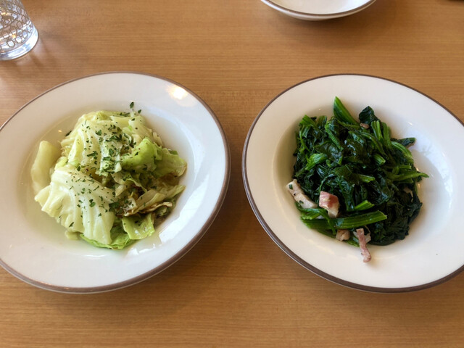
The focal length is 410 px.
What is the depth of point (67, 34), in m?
0.51
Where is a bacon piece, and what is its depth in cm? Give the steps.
Pixel: (363, 244)
Opposite edges: (359, 228), (367, 262)
Size in pixels = √((367 − 359)² + (262 − 228)²) = 35 px
Physical size ≈ 2.8 cm
Distance = focal length × physical size / size in pixels = 410 × 2.8 / 35 = 32.8 cm
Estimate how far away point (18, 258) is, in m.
0.33
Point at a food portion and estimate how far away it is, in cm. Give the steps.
Pixel: (355, 178)
Opposite edges: (315, 117), (394, 241)
Size in pixels = √((394 − 315)² + (241 − 117)²) = 147 px
Physical size ≈ 13.0 cm
Distance = focal length × physical size / size in pixels = 410 × 13.0 / 147 = 36.3 cm
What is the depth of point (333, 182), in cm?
36.1
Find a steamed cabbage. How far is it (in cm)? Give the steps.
Pixel: (108, 180)
Opposite edges: (32, 183), (182, 174)
Size in pixels = √((182 − 32)² + (183 − 174)²) = 150 px
Physical size ≈ 13.5 cm
Distance = focal length × physical size / size in pixels = 410 × 13.5 / 150 = 36.9 cm
